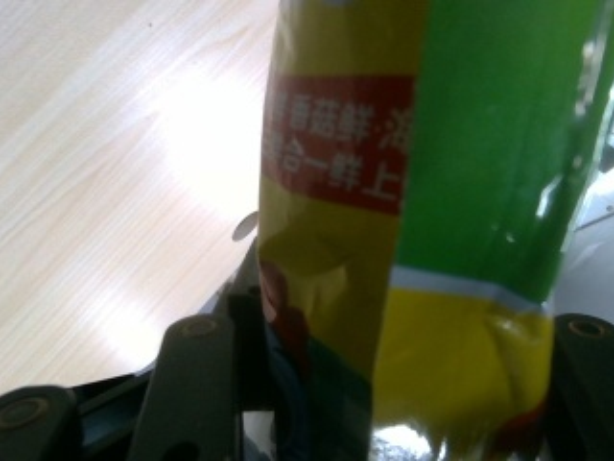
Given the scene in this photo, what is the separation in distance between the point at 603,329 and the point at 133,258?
44.6 cm

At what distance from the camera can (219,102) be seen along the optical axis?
0.357m

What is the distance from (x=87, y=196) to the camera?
1.062 feet

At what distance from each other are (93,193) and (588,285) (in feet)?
8.244

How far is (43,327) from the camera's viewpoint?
41.7 centimetres

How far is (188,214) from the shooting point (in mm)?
468

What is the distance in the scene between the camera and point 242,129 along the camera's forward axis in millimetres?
416

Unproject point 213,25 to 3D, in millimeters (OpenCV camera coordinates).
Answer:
(-63, -140, 287)

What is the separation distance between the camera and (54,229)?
325mm

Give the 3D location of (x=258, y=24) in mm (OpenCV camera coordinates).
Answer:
(-37, -157, 319)

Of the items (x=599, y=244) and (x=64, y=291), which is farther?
(x=599, y=244)

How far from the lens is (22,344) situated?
0.412 metres

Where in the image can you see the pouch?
(423, 193)

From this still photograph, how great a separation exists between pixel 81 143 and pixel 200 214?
0.211 meters

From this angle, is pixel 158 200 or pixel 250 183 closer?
pixel 158 200

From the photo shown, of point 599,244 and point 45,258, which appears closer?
point 45,258

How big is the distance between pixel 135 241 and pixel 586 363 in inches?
16.59

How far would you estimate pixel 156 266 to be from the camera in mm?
504
